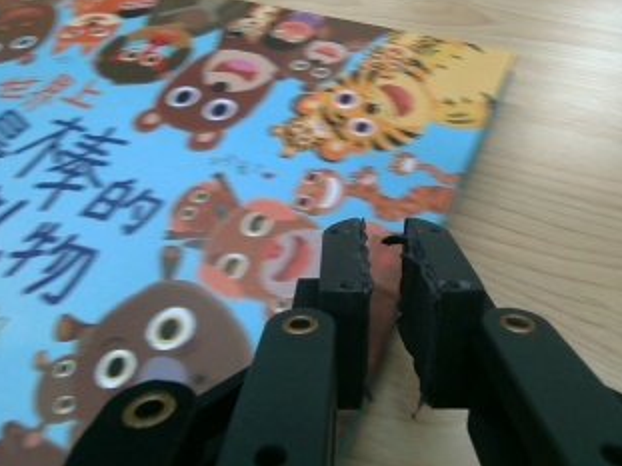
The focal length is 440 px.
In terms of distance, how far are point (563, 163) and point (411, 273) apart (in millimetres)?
101

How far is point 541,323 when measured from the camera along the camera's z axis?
68 mm

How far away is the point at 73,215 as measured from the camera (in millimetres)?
146

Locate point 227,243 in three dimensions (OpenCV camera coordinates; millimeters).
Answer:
(-24, 3, 130)

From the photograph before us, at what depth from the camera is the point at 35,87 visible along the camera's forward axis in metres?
0.19

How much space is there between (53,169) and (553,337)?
164 millimetres

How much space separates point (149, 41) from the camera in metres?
0.20

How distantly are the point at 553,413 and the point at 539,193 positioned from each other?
0.372ft

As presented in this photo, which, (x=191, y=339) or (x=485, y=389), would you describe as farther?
(x=191, y=339)

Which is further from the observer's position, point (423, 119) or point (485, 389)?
point (423, 119)

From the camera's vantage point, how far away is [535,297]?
0.13m

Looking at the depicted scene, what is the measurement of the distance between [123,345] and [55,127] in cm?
10.0

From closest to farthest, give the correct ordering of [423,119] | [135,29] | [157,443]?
[157,443] < [423,119] < [135,29]

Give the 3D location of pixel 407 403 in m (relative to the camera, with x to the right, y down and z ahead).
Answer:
(0.026, 0.046, 0.117)

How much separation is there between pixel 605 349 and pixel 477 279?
7.1cm

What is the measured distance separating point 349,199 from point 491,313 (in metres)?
0.07

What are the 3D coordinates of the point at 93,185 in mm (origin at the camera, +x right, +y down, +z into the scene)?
(-73, -16, 152)

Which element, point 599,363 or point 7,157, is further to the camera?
point 7,157

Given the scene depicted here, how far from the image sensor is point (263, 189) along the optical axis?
139mm

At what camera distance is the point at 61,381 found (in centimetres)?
11.6

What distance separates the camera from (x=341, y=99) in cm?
15.5

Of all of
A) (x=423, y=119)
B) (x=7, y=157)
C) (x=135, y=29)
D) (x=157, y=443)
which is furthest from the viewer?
(x=135, y=29)

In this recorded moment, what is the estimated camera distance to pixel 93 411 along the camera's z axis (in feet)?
0.36
